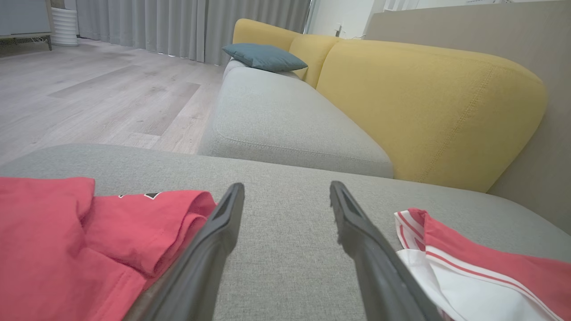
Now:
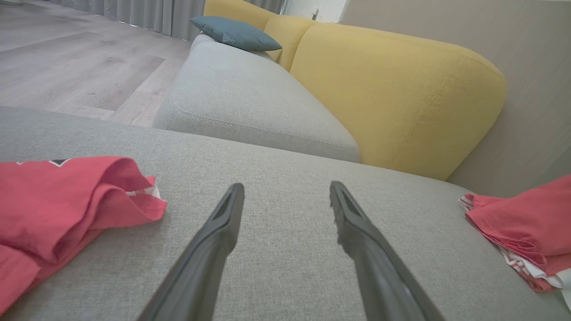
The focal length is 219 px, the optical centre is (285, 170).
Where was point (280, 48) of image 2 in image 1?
[306, 66]
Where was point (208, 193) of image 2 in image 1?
[260, 215]
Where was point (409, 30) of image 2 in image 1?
[436, 40]
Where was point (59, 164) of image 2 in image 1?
[152, 197]
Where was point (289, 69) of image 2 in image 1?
[315, 86]
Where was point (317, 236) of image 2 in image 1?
hidden
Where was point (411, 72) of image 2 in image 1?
[442, 85]
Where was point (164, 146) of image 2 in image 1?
[218, 173]
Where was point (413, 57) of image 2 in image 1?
[443, 70]
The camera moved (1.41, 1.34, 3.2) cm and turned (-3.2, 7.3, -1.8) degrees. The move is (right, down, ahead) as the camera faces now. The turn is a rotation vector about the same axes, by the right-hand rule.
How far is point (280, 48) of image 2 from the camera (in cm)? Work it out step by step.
In image 1: (306, 66)
Lens distortion: small
With the camera's turn undone = (306, 66) rotated by (3.2, -7.3, 1.8) degrees = (282, 51)
Parallax in y = 51 - 48 = 3 px, too small to triangulate
Depth ≈ 160.7 cm
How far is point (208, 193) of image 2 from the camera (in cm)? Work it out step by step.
In image 1: (260, 215)
Lens distortion: small
With the camera's turn undone = (260, 215) rotated by (3.2, -7.3, 1.8) degrees = (230, 202)
Parallax in x = 230 - 208 = 22 px
Pixels from centre = 230 - 285 = -55 px
Depth = (focal length × move right - pixels from centre × move ahead) / parallax = (219 × 1.41 - (-55) × 3.2) / 22 = (308.79 - (-176)) / 22 = 484.79 / 22 = 22.0 cm
